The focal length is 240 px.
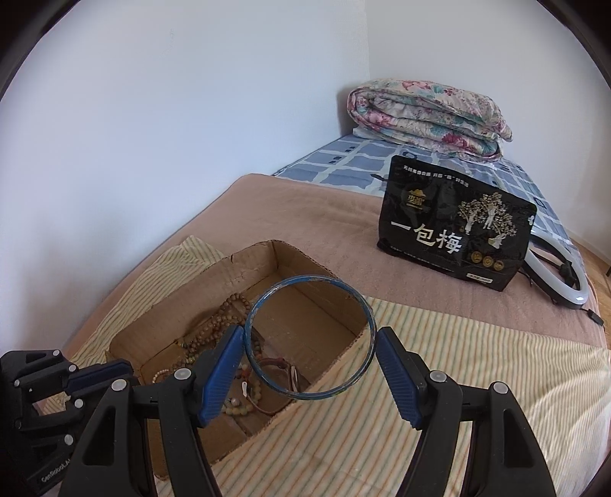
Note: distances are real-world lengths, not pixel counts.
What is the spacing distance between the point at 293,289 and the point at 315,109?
758mm

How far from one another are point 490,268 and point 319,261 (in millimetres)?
263

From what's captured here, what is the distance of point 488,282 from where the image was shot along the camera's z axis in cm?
28.1

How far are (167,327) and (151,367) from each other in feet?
0.195

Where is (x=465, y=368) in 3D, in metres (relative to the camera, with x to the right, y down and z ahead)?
(0.182, 0.119, 0.207)

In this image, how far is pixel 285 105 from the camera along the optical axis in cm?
60.5

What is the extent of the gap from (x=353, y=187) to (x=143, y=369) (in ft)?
1.812

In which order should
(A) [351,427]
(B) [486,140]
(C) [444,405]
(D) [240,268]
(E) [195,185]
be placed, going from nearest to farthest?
(C) [444,405] → (A) [351,427] → (D) [240,268] → (E) [195,185] → (B) [486,140]

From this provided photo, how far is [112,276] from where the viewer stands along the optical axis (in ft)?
1.103

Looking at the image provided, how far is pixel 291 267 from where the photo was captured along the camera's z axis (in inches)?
11.66

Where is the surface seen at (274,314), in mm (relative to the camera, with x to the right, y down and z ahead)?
(-41, 59, 279)

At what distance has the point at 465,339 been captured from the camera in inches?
9.17

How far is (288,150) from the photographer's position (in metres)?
0.710

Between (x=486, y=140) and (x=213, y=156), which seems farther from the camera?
(x=486, y=140)

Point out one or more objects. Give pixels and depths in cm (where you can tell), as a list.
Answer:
- blue bangle (310, 338)
- cardboard box (244, 264): 29.0 cm

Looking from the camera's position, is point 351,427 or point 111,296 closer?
point 351,427

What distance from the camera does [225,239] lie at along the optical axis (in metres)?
0.402

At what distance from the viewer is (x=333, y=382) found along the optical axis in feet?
0.721
